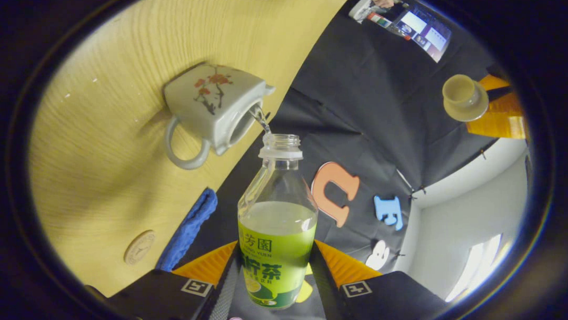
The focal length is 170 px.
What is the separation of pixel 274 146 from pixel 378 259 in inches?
50.31

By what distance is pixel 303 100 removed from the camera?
0.994 metres

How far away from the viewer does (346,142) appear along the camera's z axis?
105.4cm

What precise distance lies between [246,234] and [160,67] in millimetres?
188

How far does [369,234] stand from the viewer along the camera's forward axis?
0.894 m

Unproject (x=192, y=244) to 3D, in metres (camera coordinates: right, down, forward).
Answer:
(-0.353, 0.365, 0.502)

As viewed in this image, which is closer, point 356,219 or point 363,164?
point 356,219

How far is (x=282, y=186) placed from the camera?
0.384ft

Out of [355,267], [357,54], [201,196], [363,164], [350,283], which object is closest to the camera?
[350,283]

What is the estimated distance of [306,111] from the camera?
0.998 m

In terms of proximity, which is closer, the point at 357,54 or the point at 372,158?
the point at 357,54

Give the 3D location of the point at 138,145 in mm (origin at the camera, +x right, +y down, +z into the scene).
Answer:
(-156, -21, 131)

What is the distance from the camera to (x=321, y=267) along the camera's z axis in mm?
93

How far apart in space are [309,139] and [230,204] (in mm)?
568

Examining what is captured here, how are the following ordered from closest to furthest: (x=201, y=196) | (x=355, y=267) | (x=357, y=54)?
(x=355, y=267) < (x=201, y=196) < (x=357, y=54)

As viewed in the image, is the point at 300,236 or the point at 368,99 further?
the point at 368,99

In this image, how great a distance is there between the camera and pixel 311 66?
0.812 meters

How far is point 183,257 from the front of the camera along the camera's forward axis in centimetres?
46.1

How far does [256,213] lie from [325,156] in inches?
33.91

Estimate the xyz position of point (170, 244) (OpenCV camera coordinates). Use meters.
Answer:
(-0.316, 0.261, 0.335)

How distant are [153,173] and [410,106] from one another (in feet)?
4.127

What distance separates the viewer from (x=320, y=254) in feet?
0.354

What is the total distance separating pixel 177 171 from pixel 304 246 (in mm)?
243
